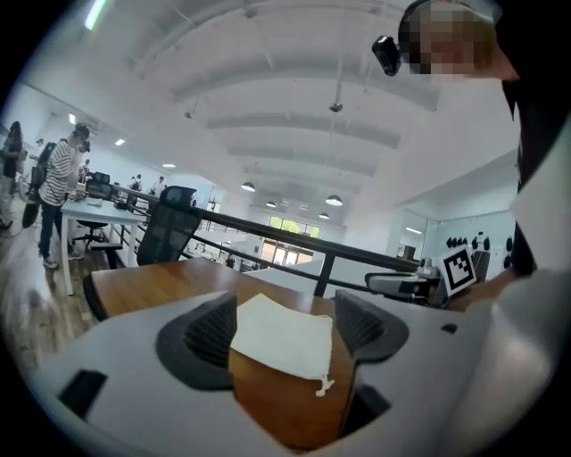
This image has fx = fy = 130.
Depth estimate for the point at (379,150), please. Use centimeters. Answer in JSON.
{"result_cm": 276}

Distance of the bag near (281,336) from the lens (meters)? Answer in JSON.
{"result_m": 0.28}

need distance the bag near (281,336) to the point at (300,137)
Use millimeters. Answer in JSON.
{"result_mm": 4057}

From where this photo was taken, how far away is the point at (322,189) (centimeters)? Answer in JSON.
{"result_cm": 534}

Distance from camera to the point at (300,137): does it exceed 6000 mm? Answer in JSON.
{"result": false}

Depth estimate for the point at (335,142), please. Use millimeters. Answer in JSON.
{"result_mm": 3088}

